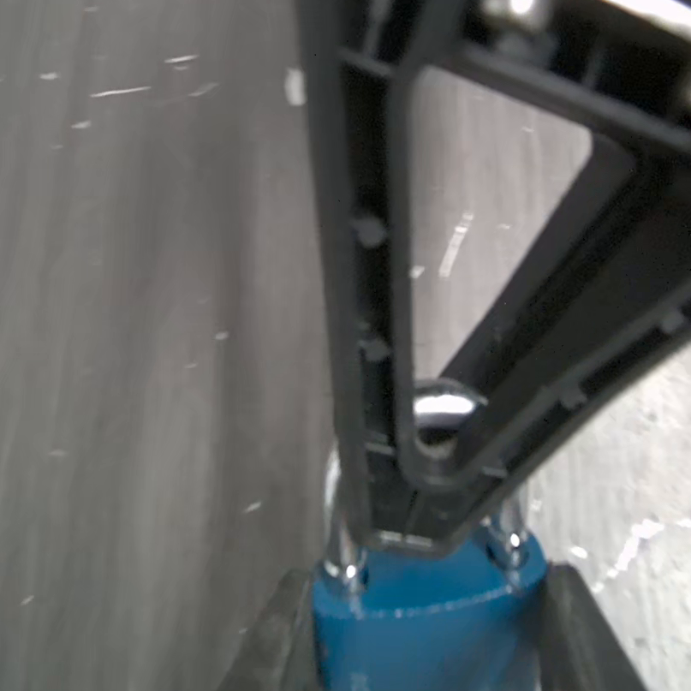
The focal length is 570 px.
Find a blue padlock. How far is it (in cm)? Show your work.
Pixel: (417, 665)
Endpoints: (317, 661), (536, 635)
Apparent span = √((536 - 317)² + (661 - 635)²) = 221 px
Real span ≈ 3.3 cm
Depth = focal length × real span / apparent span = 570 × 3.3 / 221 = 8.5 cm
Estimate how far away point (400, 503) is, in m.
0.080
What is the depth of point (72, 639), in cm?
14.4
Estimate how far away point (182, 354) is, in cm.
16.4
